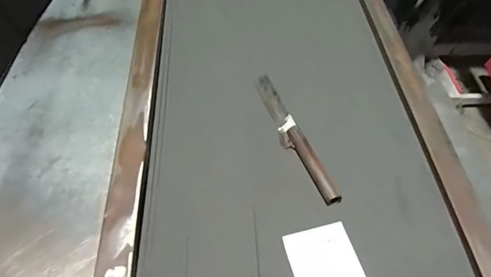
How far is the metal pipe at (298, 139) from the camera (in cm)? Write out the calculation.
Edges: (256, 80), (334, 203)
Actual size ≈ 20.2 cm
Size in pixels = √((334 − 256)² + (203 − 80)²) = 146 px
Focal length ≈ 370 px
Distance from the camera = focal length × actual size / size in pixels = 370 × 20.2 / 146 = 51.2 cm
